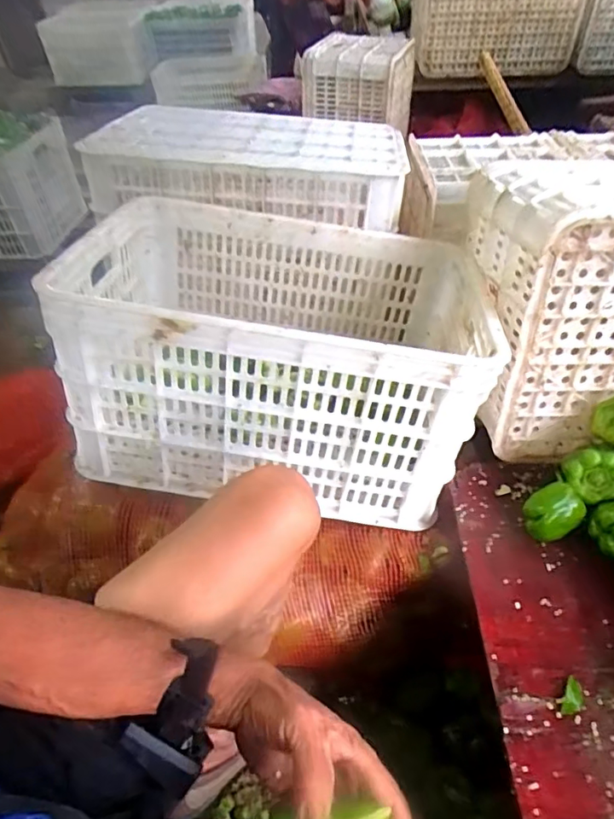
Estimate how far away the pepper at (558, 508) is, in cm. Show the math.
Edges: (526, 531), (578, 494)
True size ≈ 7.5 cm
Size in the image = √((578 − 526)² + (531 − 494)²) = 64 px
Focal length ≈ 520 px
Depth = focal length × true size ÷ size in the image = 520 × 7.5 ÷ 64 = 60.9 cm
